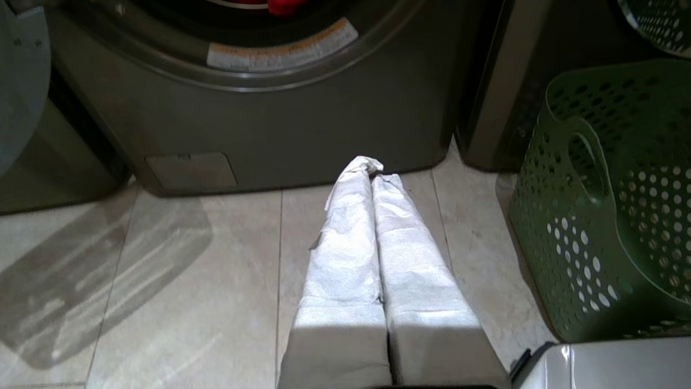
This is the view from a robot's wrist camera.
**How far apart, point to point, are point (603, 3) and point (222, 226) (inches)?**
Estimated: 29.4 in.

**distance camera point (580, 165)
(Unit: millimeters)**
Roughly 583 mm from the viewpoint.

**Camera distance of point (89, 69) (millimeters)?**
Looks like 615 mm.

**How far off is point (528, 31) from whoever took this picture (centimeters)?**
Its depth is about 64.7 cm.

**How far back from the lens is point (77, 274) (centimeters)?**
I'd say 81.0 cm.

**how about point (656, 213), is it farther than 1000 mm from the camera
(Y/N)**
N

